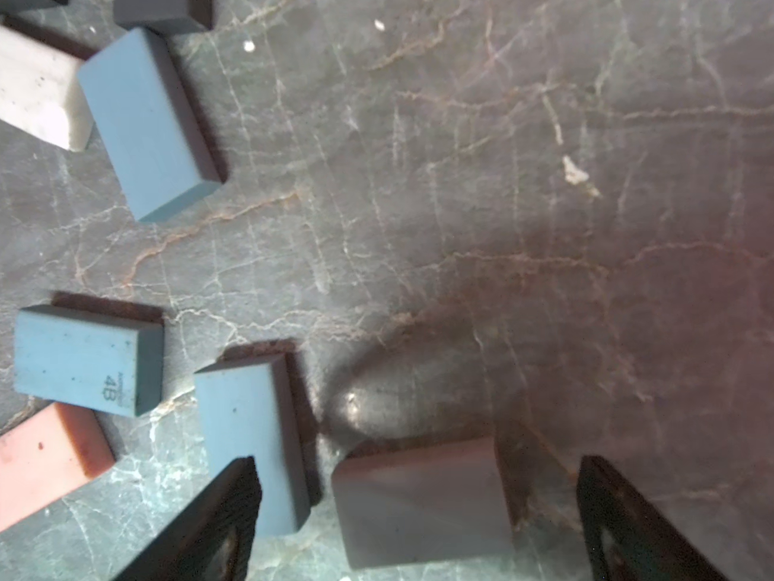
4 cm wide hole, the blue-grey eraser at 129,79 pass or not
A: Yes
B: No

A

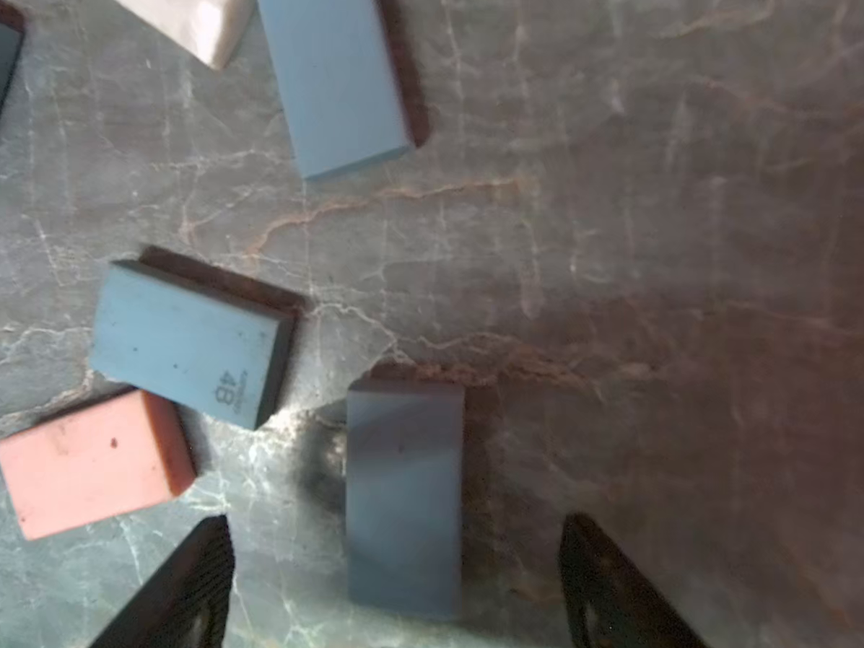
1.1 cm wide hole, the salmon eraser at 98,463 pass or not
A: No
B: Yes

A

